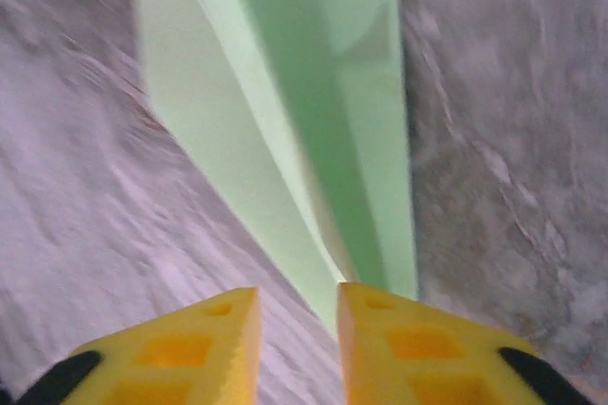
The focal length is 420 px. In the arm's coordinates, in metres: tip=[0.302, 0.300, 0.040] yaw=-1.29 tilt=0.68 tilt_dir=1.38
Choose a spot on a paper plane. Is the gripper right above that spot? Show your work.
Paper plane: pixel (305, 48)
Going straight down, the gripper lands at: (350, 268)
Offset right in the image ≈ -0.013 m
Offset up in the image ≈ 0.057 m
Image right, in the arm's axes = (cos(yaw), sin(yaw)) = (cos(-1.29), sin(-1.29)) = (0.277, -0.961)
Image up, in the arm's axes = (-sin(yaw), cos(yaw)) = (0.961, 0.277)
Move = offset right × image right + offset up × image up = -0.013 × (0.277, -0.961) + 0.057 × (0.961, 0.277) = (0.051, 0.028) m
New position = tip + move = (0.302, 0.300) + (0.051, 0.028) = (0.353, 0.328) m
Length of the move = √(0.051² + 0.028²) = 0.058 m
Lined up (within 0.02 m)? 0.058 ≥ 0.02, so no
